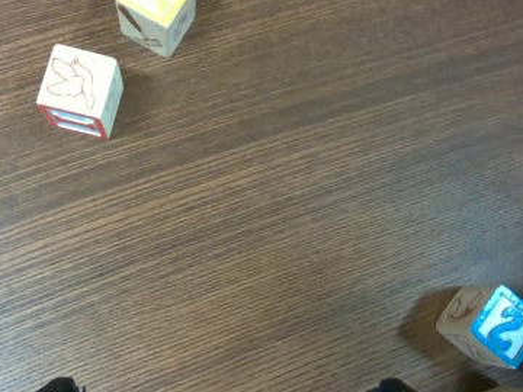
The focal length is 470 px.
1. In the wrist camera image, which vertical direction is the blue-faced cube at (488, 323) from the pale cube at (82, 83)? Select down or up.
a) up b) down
b
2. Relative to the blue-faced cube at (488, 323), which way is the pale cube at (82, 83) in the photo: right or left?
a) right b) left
b
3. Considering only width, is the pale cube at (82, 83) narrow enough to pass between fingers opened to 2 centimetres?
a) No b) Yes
a
